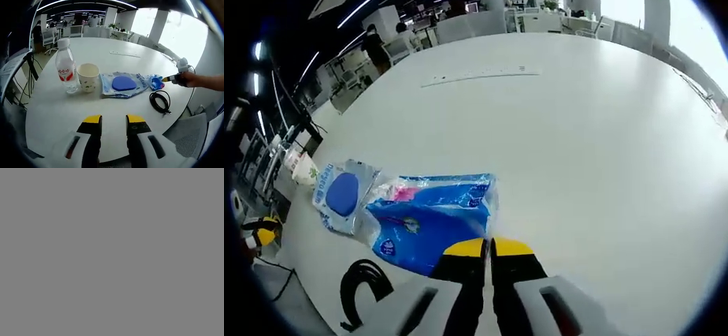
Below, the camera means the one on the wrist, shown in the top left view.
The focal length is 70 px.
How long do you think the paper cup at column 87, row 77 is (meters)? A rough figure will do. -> 0.10
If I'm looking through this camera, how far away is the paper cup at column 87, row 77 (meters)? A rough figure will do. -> 0.19
